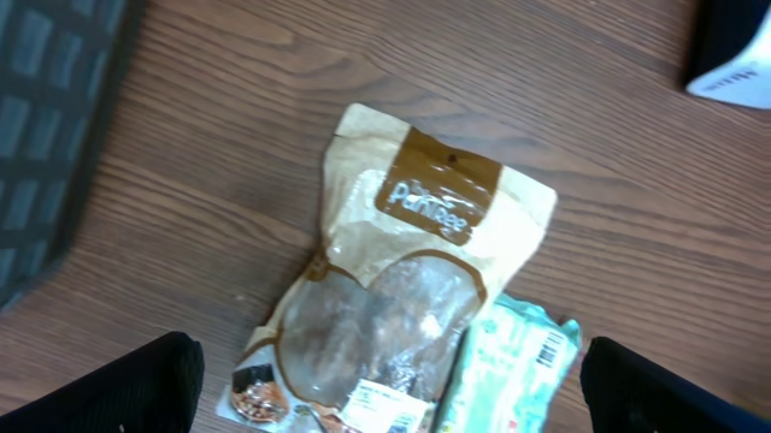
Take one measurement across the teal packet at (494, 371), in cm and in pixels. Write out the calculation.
Physical size ≈ 7.2 cm
Opposite edges: (458, 358), (554, 394)
Apparent size = sqrt((554 - 458)^2 + (394 - 358)^2) = 103 px
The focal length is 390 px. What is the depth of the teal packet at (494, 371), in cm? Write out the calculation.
Distance = focal length * physical size / apparent size = 390 * 7.2 / 103 = 27.3 cm
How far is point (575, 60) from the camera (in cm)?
28.3
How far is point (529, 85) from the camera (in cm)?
28.1
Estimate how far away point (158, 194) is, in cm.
26.3
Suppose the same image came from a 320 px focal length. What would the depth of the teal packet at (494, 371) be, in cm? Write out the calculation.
Distance = focal length * physical size / apparent size = 320 * 7.2 / 103 = 22.4 cm
